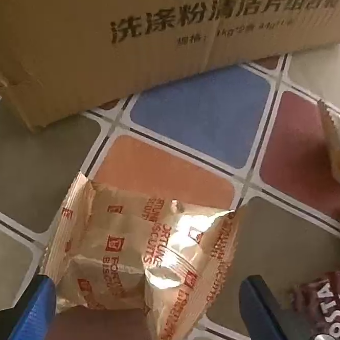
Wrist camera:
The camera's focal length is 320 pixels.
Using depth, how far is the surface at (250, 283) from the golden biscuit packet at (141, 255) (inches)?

About 1.6 inches

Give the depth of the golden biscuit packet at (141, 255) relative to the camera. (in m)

About 0.104 meters

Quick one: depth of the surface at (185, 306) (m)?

About 0.109 meters

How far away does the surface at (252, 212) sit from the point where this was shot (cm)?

About 15.6 centimeters

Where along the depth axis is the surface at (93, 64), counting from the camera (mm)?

About 130 millimeters

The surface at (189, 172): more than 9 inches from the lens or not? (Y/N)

N

